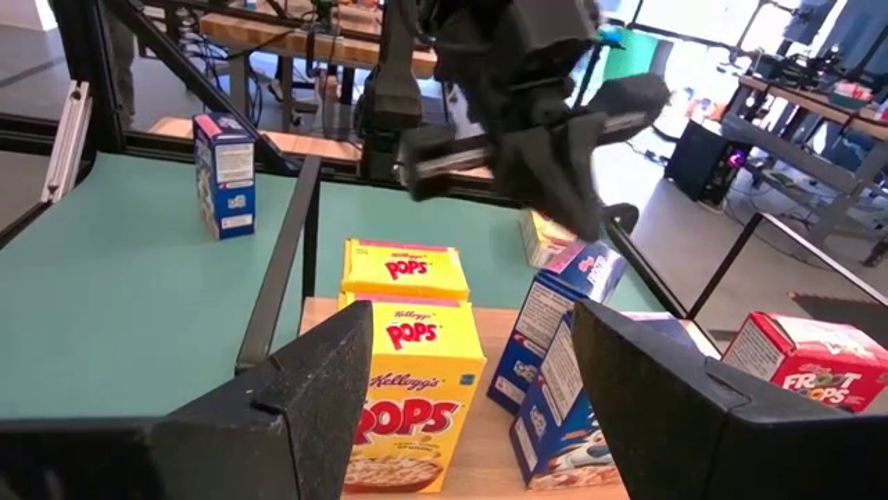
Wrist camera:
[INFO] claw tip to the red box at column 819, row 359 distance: 27 cm
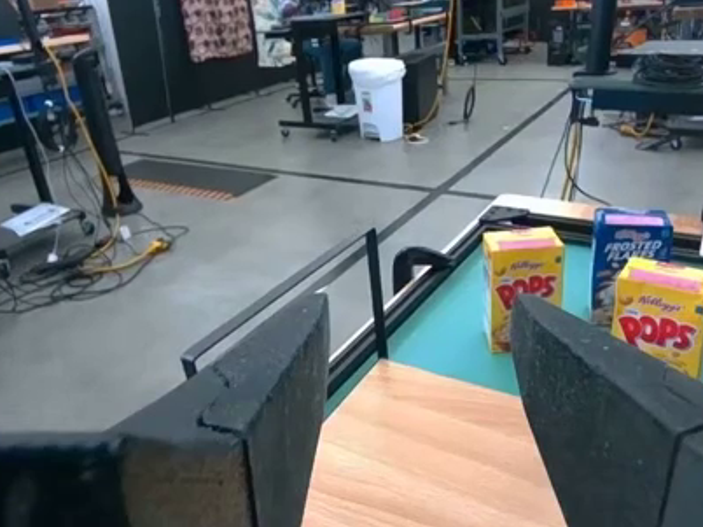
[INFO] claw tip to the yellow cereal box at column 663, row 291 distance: 42 cm
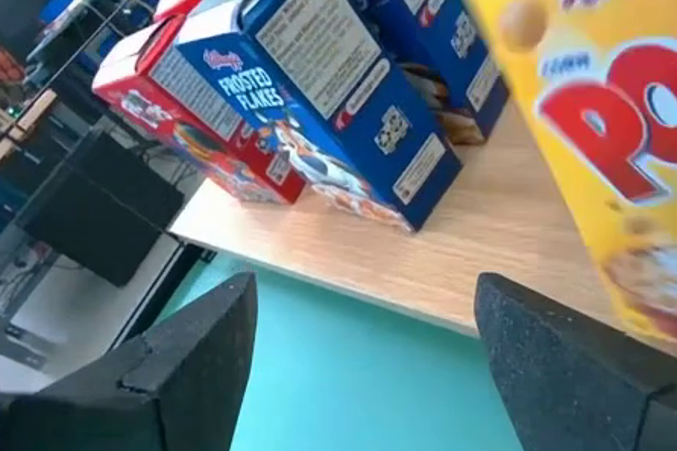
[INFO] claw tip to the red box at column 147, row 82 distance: 18 cm
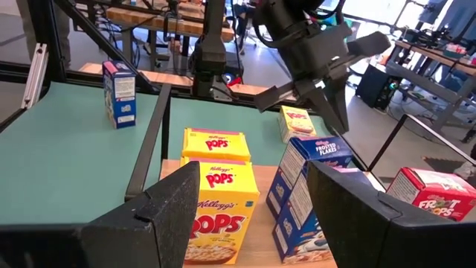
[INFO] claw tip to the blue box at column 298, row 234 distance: 19 cm
